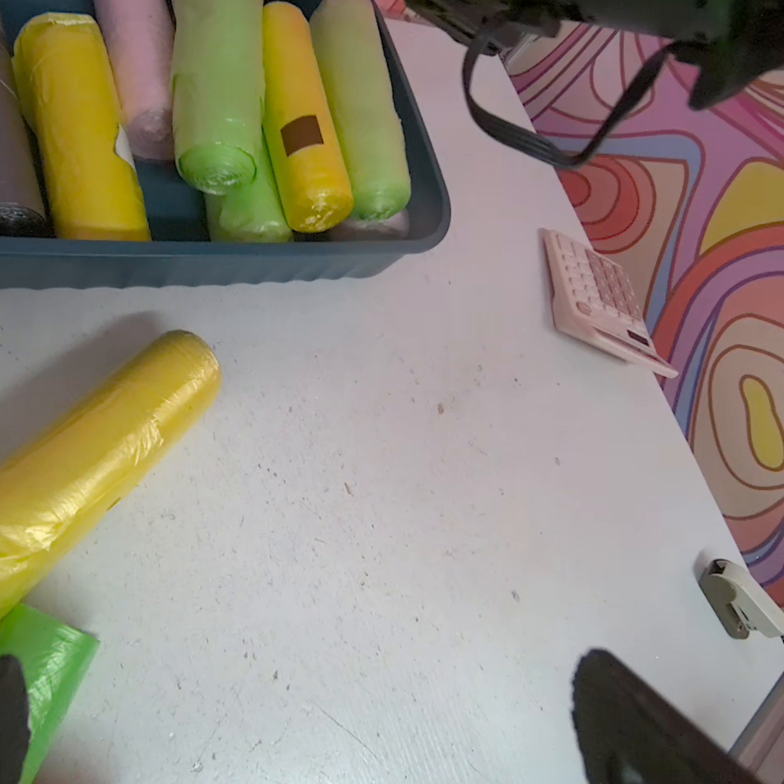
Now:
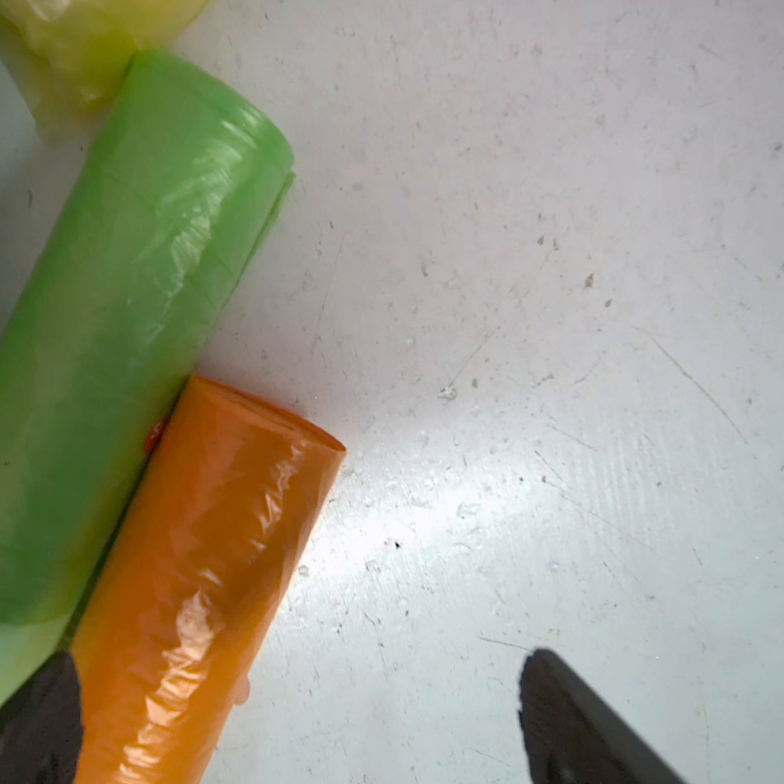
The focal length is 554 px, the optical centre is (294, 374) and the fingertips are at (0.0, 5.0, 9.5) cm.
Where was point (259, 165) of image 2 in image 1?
[80, 650]
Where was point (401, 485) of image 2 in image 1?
out of view
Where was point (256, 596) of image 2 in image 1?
out of view
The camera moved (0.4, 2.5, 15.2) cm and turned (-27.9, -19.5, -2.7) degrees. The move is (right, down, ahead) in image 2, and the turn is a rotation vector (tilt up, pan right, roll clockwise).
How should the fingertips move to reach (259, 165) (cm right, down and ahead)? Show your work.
In image 1: (80, 650)
Lens distortion: small, but non-square pixels can throw off triangulation
Estimated depth ≈ 11.8 cm
Right of the camera ≈ -0.8 cm
Down from the camera ≈ -4.2 cm
From the fingertips = (right, down, depth) − fingertips = (-0.8, -4.2, 11.8) − (0.0, 5.0, 9.5) = (-0.8, -9.2, 2.3) cm
Is that point where the fingertips would close? no
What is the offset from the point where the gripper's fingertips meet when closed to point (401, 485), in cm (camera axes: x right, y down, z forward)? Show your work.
In image 1: out of view, so can't triangulate
Estimated depth ≈ 17.1 cm
Right of the camera ≈ 3.3 cm
Down from the camera ≈ 3.2 cm
From the fingertips = (right, down, depth) − fingertips = (3.3, 3.2, 17.1) − (0.0, 5.0, 9.5) = (3.3, -1.8, 7.6) cm
Is that point where the fingertips would close? no
